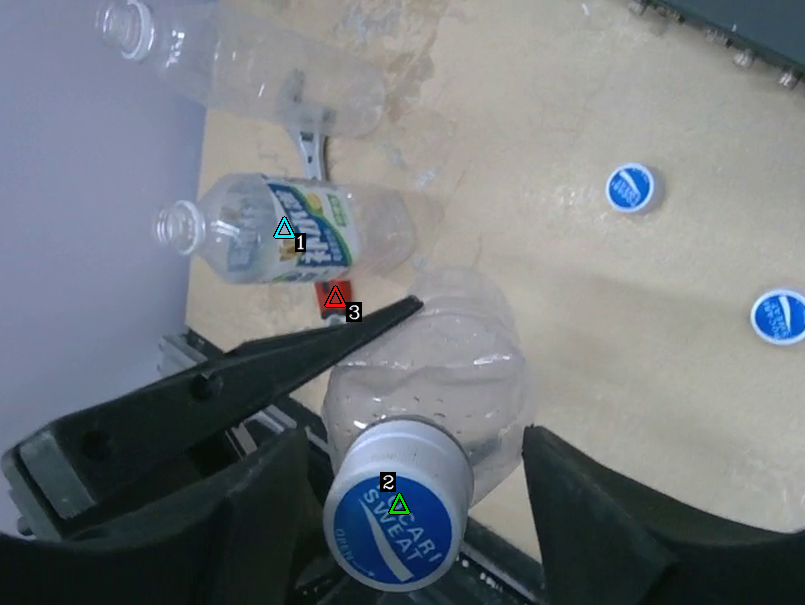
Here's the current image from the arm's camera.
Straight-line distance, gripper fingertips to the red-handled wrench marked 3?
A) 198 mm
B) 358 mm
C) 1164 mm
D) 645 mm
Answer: B
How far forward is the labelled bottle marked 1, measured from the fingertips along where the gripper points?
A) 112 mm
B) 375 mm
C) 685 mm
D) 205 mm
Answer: D
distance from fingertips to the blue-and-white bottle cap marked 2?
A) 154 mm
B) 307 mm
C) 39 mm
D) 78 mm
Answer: C
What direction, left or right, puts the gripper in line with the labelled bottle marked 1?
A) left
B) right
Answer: A
